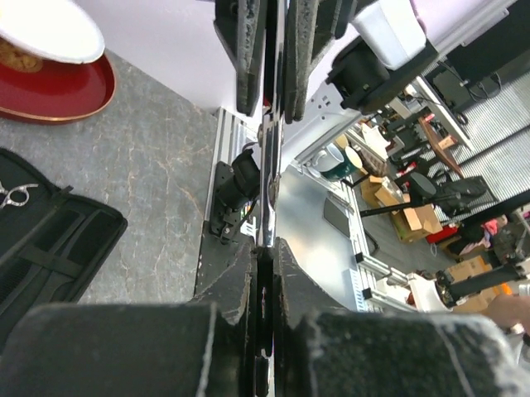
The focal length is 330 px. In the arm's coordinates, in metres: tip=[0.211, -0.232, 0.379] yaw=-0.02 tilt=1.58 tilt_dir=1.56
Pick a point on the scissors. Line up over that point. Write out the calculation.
Scissors: pixel (21, 189)
Where the gripper would land: (71, 380)
Offset right in the picture ≈ -0.143 m
Offset up in the picture ≈ 0.208 m
Picture right, in the arm's axes = (cos(yaw), sin(yaw)) = (cos(-0.02), sin(-0.02)) = (1.000, -0.020)
Picture up, in the arm's axes = (-sin(yaw), cos(yaw)) = (0.020, 1.000)
Move = offset right · picture right + offset up · picture up = -0.143 · (1.000, -0.020) + 0.208 · (0.020, 1.000) = (-0.139, 0.211) m
Target = tip + move = (0.211, -0.232) + (-0.139, 0.211) = (0.072, -0.021) m
Distance to move = √((-0.139)² + 0.211²) = 0.253 m
Already lined up (within 0.02 m)? 0.253 ≥ 0.02, so no
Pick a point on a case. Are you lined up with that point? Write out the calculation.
Case: pixel (58, 239)
Where the gripper would land: (71, 380)
Offset right in the picture ≈ -0.076 m
Offset up in the picture ≈ 0.154 m
Picture right, in the arm's axes = (cos(yaw), sin(yaw)) = (cos(-0.02), sin(-0.02)) = (1.000, -0.020)
Picture up, in the arm's axes = (-sin(yaw), cos(yaw)) = (0.020, 1.000)
Move = offset right · picture right + offset up · picture up = -0.076 · (1.000, -0.020) + 0.154 · (0.020, 1.000) = (-0.073, 0.156) m
Target = tip + move = (0.211, -0.232) + (-0.073, 0.156) = (0.138, -0.076) m
Distance to move = √((-0.073)² + 0.156²) = 0.172 m
Lined up (within 0.02 m)? 0.172 ≥ 0.02, so no
